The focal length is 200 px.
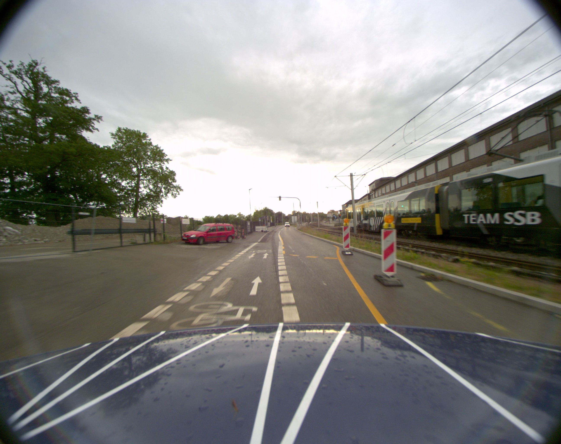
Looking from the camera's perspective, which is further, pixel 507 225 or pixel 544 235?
pixel 507 225

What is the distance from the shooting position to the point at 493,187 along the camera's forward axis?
8516 mm

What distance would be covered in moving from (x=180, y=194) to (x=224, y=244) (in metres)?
32.7

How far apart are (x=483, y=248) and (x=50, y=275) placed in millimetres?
16784

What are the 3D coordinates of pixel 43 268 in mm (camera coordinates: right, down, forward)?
(-7683, 1425, 6355)

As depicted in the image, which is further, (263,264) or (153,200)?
(153,200)

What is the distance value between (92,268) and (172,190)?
38.2 metres

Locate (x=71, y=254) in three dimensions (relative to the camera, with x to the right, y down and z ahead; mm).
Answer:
(-8773, 1257, 8246)

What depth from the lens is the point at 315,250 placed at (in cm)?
1070

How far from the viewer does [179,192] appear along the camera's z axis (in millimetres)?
42407

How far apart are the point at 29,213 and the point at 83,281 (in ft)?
132

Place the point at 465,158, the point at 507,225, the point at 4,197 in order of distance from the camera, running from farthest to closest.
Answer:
the point at 465,158 > the point at 4,197 > the point at 507,225

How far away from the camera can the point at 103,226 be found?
25.2 meters

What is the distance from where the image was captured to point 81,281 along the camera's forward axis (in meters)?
5.60

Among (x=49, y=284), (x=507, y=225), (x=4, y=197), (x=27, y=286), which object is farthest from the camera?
(x=4, y=197)

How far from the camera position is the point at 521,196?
8.39 meters

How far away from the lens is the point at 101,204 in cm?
3902

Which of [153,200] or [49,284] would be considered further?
[153,200]

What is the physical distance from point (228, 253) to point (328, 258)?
5823 mm

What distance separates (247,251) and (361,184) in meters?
18.3

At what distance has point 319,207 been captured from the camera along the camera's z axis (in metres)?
56.3

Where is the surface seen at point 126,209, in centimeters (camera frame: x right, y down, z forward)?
(-3407, -330, 4324)

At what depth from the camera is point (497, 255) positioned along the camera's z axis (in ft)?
25.5
